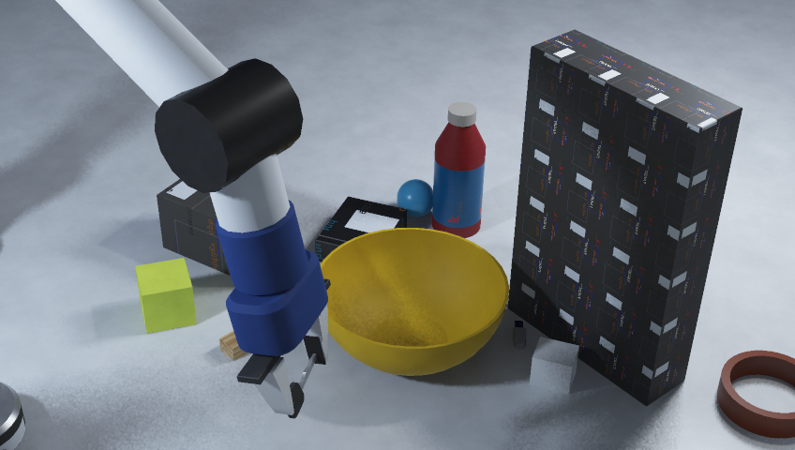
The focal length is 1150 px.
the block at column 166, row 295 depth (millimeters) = 1115
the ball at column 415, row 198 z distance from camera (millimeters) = 1277
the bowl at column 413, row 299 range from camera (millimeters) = 1168
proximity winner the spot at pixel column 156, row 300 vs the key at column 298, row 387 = key at column 298, row 387
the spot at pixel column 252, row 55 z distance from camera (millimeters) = 1627
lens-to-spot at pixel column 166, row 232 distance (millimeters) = 1233
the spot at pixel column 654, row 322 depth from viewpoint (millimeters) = 1009
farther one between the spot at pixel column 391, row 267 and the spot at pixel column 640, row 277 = spot at pixel column 391, row 267
